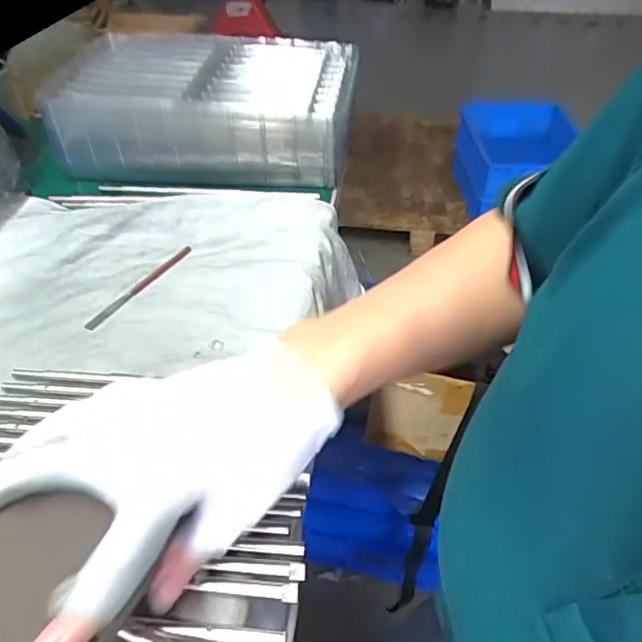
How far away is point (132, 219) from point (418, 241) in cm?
130.1

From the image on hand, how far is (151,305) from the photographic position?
421 millimetres

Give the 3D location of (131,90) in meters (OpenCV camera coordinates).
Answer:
(-0.180, -0.218, 0.531)

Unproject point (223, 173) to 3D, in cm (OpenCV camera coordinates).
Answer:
(-9.5, -14.5, 55.0)

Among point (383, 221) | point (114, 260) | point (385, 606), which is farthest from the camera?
point (383, 221)

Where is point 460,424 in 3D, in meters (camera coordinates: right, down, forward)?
(0.158, 0.117, 0.635)

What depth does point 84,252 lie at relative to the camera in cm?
45.9

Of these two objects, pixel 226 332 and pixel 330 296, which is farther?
pixel 330 296

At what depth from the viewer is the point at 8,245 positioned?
47.2cm

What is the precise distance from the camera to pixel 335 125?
50.0 centimetres

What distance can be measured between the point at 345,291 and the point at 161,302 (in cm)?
16.3

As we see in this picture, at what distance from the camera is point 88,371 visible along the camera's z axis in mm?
372

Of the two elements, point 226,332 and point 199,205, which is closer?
point 226,332

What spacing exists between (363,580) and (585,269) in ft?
2.879

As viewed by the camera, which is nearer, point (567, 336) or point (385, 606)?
point (567, 336)

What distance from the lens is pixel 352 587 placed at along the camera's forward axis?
0.953 m

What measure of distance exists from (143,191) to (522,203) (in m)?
0.363

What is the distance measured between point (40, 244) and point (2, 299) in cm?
5.8

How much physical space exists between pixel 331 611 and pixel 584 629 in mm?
849

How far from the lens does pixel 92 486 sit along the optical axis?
235 mm

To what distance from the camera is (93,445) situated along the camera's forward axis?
0.810ft

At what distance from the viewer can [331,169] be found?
1.724 ft

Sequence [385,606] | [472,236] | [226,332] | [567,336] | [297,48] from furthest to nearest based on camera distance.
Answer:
[385,606] → [297,48] → [226,332] → [472,236] → [567,336]
